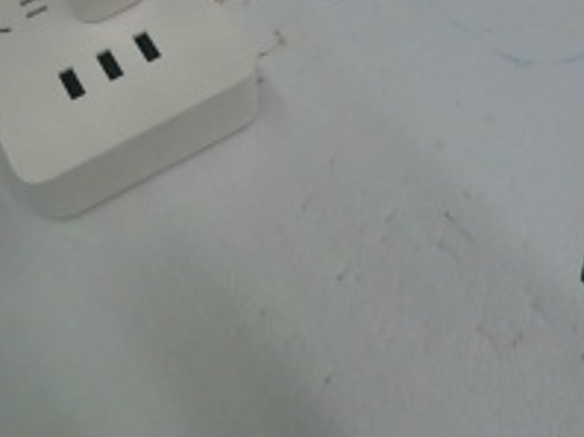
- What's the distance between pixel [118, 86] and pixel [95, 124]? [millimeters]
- 16 millimeters
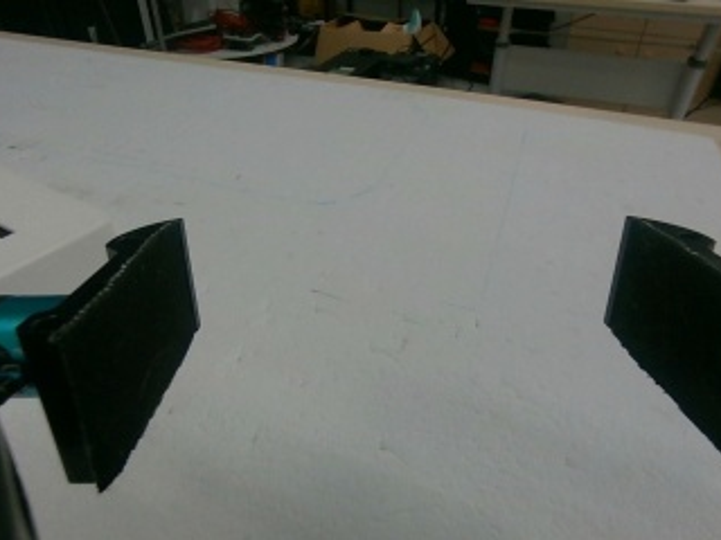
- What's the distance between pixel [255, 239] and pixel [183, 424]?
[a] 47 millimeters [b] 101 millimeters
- b
